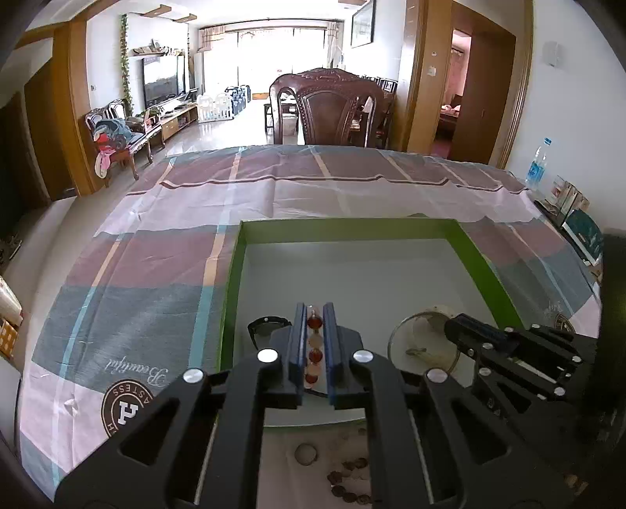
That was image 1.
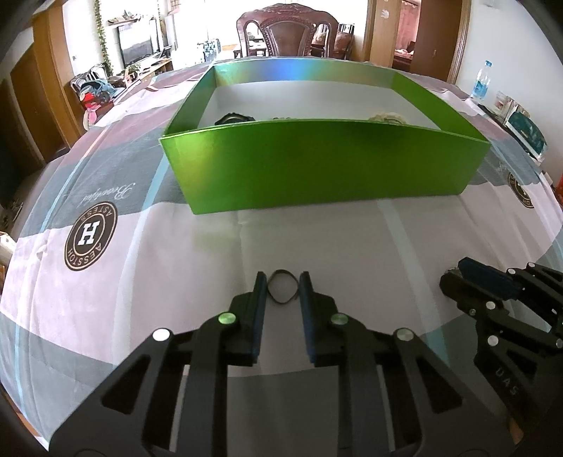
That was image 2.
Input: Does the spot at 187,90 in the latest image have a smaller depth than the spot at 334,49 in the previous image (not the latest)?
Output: Yes
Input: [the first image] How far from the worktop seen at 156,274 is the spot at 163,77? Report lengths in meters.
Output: 4.78 m
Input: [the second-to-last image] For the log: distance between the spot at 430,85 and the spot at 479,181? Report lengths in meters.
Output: 1.68 m
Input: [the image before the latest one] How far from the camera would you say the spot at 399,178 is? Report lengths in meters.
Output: 0.53 m
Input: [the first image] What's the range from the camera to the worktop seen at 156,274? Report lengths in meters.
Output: 0.28 m
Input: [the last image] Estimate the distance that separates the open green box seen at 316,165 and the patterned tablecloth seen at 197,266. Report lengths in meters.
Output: 0.10 m
